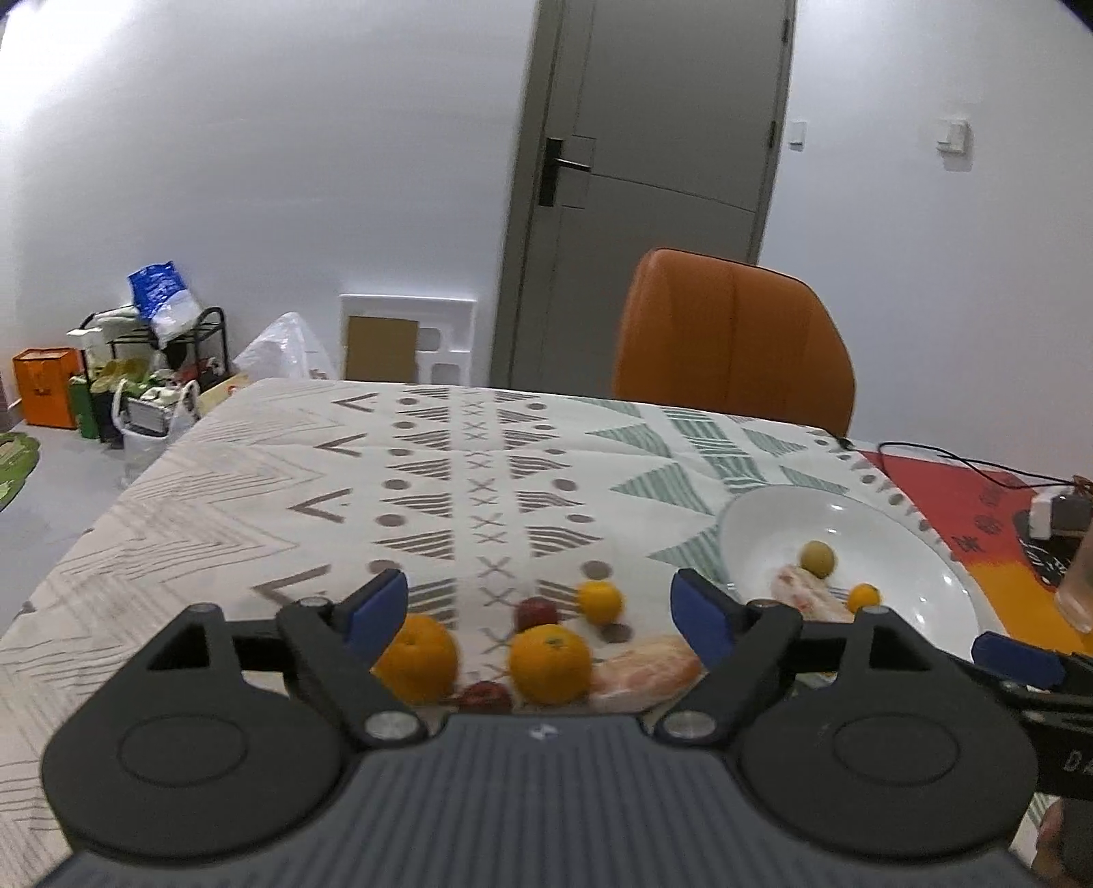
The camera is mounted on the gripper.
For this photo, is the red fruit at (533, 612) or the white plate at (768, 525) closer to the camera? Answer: the red fruit
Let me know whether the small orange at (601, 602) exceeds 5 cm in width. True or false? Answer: false
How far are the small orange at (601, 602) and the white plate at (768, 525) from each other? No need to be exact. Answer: about 15 cm
